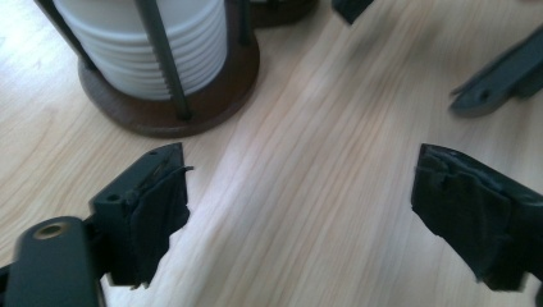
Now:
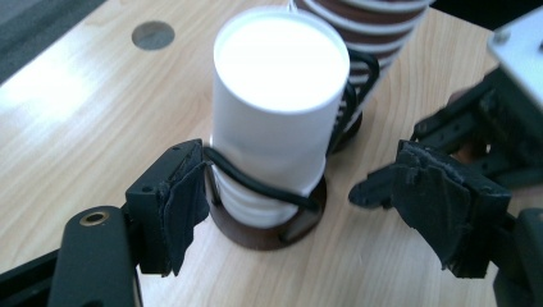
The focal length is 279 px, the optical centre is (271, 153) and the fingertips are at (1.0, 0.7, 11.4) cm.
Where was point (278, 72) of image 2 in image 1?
out of view
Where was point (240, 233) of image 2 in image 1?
[118, 108]
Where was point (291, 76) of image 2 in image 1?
out of view
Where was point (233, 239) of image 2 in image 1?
[112, 116]
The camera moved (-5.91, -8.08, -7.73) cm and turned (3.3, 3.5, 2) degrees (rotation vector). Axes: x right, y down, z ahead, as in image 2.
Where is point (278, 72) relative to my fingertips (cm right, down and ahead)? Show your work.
In image 1: out of view, so can't triangulate
Depth ≈ 12.5 cm
Right of the camera = (x − centre x) × depth / focal length = (278 − 271) × 12.5 / 279 = 0.3 cm
Down from the camera = (y − centre y) × depth / focal length = (72 − 153) × 12.5 / 279 = -3.6 cm
Offset = (right, down, depth) − fingertips = (0.3, -3.6, 12.5) − (1.0, 0.7, 11.4) = (-0.7, -4.3, 1.1) cm
Between the fingers? no
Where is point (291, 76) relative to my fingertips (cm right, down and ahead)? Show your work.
In image 1: out of view, so can't triangulate
Depth ≈ 12.5 cm
Right of the camera = (x − centre x) × depth / focal length = (291 − 271) × 12.5 / 279 = 0.9 cm
Down from the camera = (y − centre y) × depth / focal length = (76 − 153) × 12.5 / 279 = -3.4 cm
Offset = (right, down, depth) − fingertips = (0.9, -3.4, 12.5) − (1.0, 0.7, 11.4) = (-0.1, -4.1, 1.1) cm
Between the fingers? no
